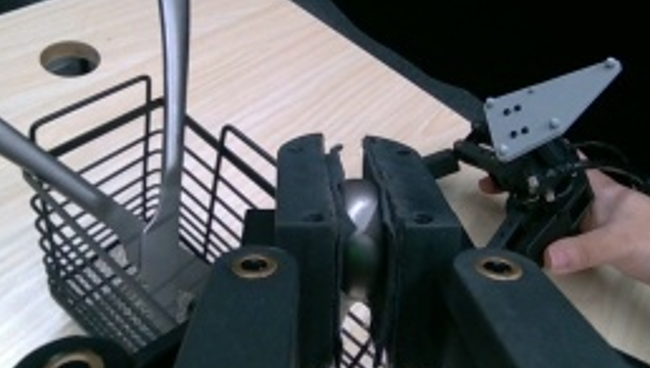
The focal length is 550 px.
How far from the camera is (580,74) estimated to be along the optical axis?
0.34m

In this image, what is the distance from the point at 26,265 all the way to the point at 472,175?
1.167 feet

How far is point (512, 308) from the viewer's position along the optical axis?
6.6 cm

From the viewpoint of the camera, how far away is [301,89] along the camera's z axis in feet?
1.66

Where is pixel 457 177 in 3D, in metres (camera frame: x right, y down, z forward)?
(0.114, -0.006, 0.482)

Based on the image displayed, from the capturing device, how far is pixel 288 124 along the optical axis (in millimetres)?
472

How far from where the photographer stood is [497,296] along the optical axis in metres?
0.07

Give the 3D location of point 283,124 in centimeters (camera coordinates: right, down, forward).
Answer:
(-3.6, -5.2, 47.1)

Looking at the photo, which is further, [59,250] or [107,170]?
[107,170]

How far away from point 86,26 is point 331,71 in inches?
9.21

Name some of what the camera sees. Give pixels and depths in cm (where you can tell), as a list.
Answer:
- knife [359, 233]: 9.2 cm
- black wire basket [86, 233]

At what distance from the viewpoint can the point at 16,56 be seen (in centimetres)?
44.4

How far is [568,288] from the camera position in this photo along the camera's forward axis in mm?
432

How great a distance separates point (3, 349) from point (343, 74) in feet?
1.20

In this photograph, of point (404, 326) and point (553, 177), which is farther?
point (553, 177)

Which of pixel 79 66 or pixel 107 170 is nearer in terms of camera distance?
pixel 107 170

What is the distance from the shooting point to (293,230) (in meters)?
0.08

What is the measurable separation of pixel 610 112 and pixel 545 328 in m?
1.09
